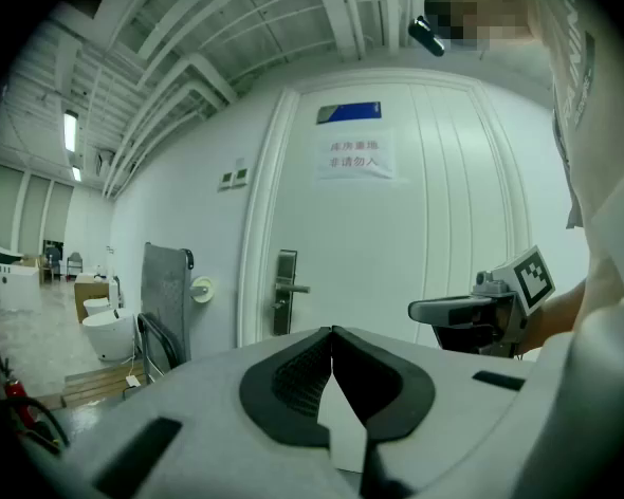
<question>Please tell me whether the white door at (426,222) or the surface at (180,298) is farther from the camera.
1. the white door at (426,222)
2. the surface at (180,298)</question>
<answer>2. the surface at (180,298)</answer>
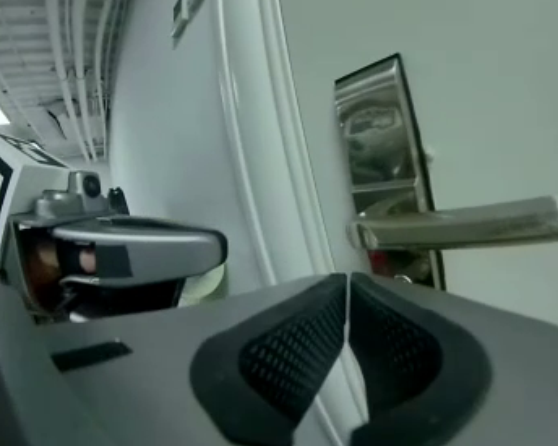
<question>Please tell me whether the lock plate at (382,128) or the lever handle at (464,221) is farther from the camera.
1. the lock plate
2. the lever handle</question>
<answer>1. the lock plate</answer>
